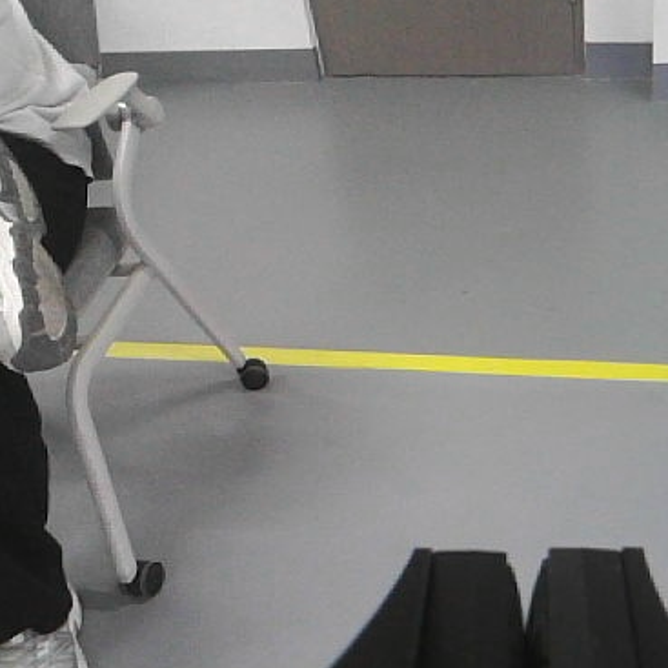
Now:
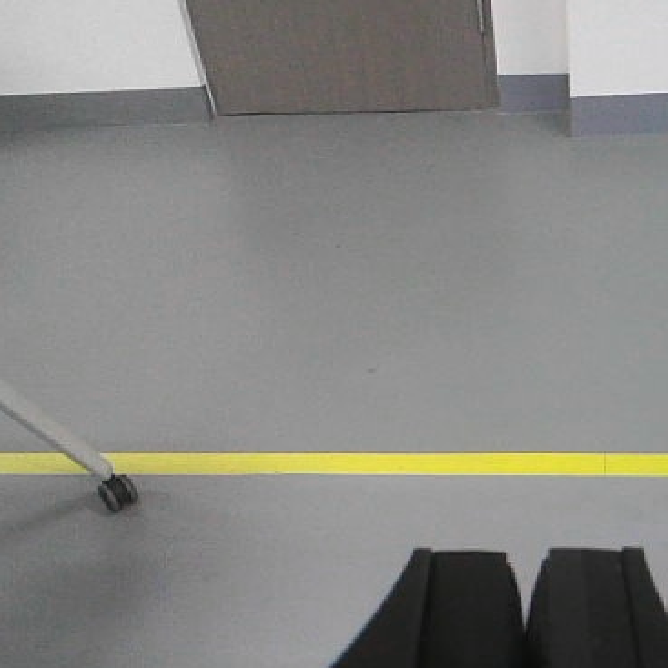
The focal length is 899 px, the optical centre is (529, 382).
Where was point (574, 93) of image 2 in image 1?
[656, 60]
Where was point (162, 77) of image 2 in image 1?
[278, 39]
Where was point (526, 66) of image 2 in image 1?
[613, 34]
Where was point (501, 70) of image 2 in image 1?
[588, 38]
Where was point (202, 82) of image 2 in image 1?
[314, 45]
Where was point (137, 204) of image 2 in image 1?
[256, 151]
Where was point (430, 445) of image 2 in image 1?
[515, 354]
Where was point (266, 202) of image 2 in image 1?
[371, 152]
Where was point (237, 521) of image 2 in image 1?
[350, 405]
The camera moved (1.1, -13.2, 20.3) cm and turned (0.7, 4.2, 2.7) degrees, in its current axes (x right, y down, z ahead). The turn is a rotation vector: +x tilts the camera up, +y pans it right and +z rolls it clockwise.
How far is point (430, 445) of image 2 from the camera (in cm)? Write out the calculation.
Same point in image 1: (515, 354)
Lens distortion: small
With the camera's turn undone = (515, 354) rotated by (-0.7, -4.2, -2.7) degrees = (448, 367)
Shift in y = 367 - 445 = -78 px
Pixels from centre = 367 - 382 = -15 px
Depth = (focal length × move down - pixels from centre × move ahead) / shift = (899 × (-13.2) - (-15) × 20.3) / (-78) = (-11866.8 - (-304.5)) / (-78) = -11562.3 / (-78) = 148.2 cm
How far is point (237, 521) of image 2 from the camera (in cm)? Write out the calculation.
Same point in image 1: (350, 405)
Lens distortion: small
With the camera's turn undone = (350, 405) rotated by (-0.7, -4.2, -2.7) degrees = (282, 427)
Shift in y = 427 - 521 = -94 px
Pixels from centre = 427 - 382 = 45 px
Depth = (focal length × move down - pixels from centre × move ahead) / shift = (899 × (-13.2) - 45 × 20.3) / (-94) = (-11866.8 - 913.5) / (-94) = -12780.3 / (-94) = 136.0 cm
